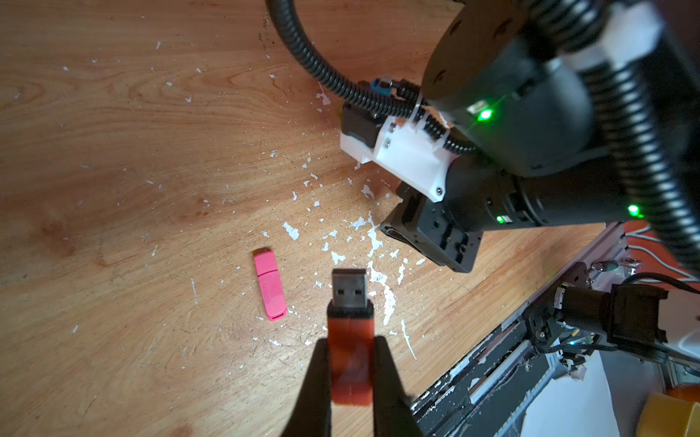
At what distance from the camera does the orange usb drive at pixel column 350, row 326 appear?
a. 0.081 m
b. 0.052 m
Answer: a. 0.081 m
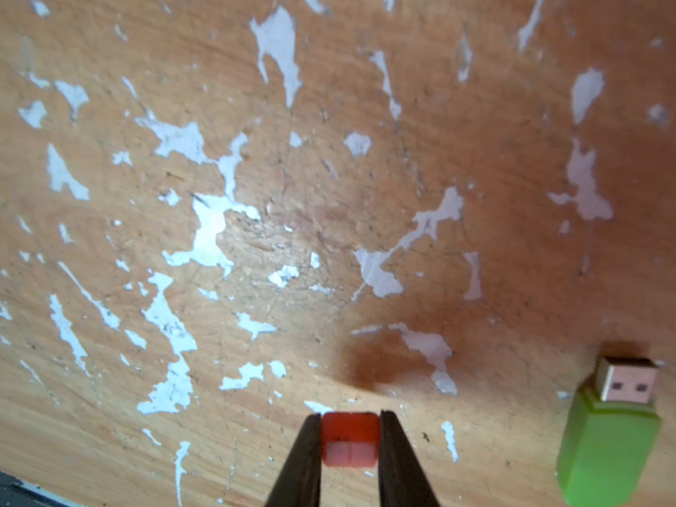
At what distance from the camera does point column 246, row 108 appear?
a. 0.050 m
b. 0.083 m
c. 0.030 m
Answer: b. 0.083 m
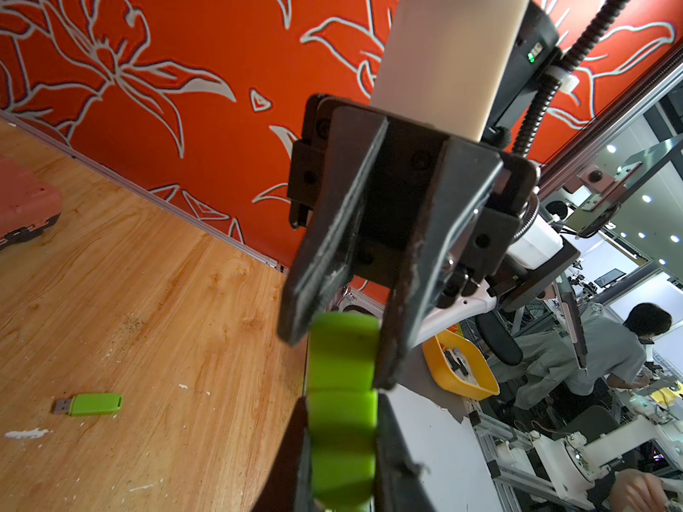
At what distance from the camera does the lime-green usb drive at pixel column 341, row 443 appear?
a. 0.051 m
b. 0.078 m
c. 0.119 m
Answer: b. 0.078 m
